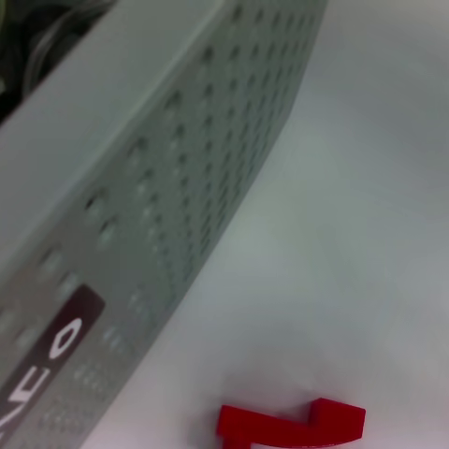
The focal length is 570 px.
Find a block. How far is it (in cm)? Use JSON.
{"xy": [289, 426], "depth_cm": 18.7}
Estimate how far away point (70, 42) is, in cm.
19.6
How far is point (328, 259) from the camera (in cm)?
21.9
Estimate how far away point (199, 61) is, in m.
0.090
